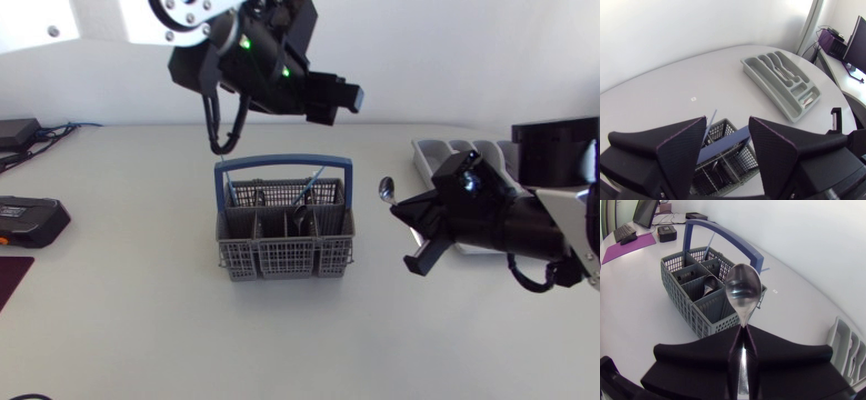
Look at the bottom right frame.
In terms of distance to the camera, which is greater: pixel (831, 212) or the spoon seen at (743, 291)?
Pixel (831, 212) is deeper.
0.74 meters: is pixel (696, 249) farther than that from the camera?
no
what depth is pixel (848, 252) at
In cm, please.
36.1 centimeters, roughly.
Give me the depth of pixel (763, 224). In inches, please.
25.5 inches, roughly.
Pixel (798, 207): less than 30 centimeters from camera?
no
